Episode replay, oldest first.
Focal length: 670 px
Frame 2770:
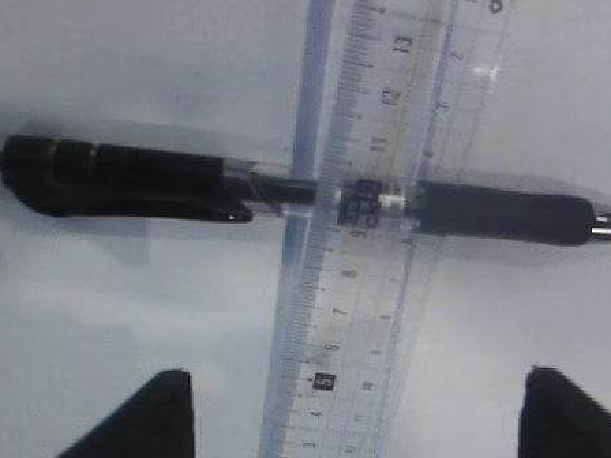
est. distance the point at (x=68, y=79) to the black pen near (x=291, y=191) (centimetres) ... 5.0
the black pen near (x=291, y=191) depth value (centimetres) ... 14.3
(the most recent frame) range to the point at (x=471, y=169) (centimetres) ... 14.7
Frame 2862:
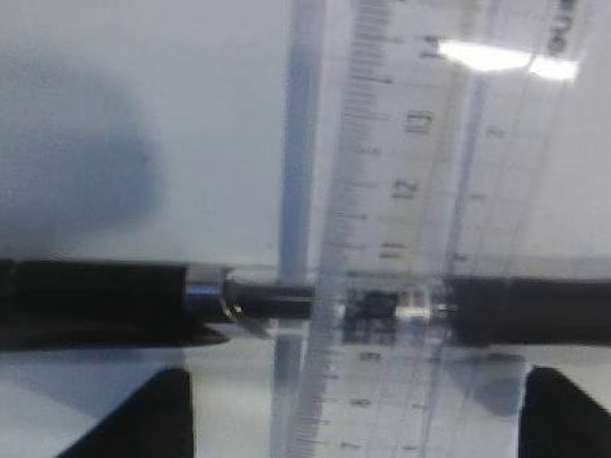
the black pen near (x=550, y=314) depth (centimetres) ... 11.0
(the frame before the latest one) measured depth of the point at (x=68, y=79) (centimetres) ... 13.9
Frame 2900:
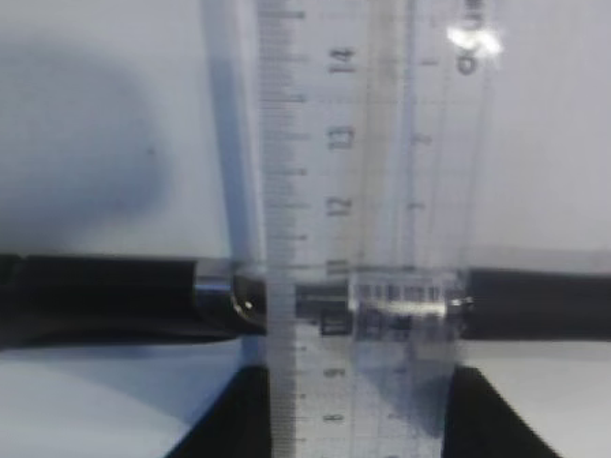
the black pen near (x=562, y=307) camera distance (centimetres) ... 10.6
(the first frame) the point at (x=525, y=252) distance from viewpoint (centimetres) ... 15.6
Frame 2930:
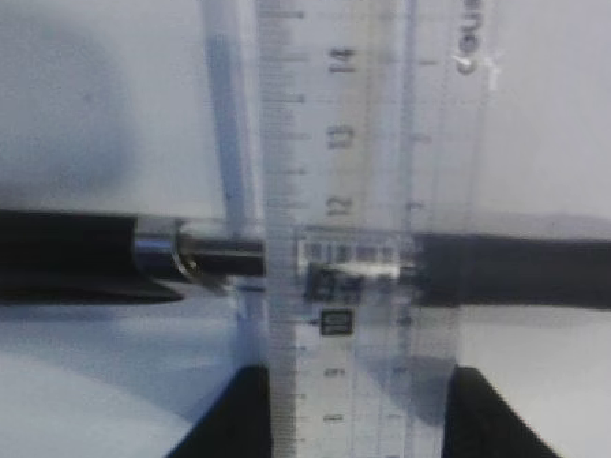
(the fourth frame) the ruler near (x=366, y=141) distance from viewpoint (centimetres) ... 9.4
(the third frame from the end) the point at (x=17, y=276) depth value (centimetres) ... 10.5
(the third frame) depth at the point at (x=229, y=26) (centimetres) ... 9.4
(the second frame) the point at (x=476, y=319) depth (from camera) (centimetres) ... 11.1
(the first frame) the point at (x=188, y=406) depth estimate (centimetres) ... 11.4
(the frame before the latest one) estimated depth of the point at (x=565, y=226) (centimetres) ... 10.8
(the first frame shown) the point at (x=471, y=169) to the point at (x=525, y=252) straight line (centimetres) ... 2.6
